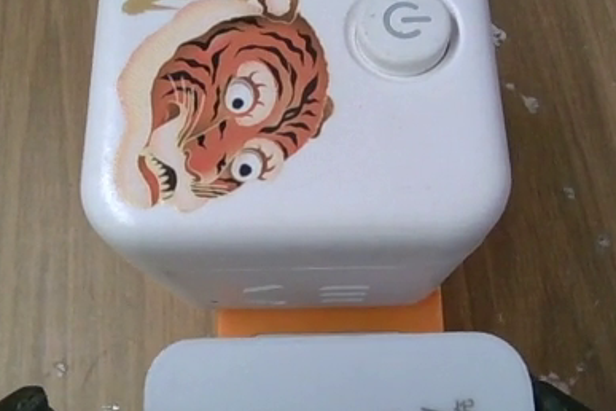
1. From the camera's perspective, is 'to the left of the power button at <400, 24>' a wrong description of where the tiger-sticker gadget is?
No.
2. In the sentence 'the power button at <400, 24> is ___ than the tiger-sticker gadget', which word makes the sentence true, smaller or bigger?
Smaller.
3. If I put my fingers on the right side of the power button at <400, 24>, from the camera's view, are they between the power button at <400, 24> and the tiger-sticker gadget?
No.
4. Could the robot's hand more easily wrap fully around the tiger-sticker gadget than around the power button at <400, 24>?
No.
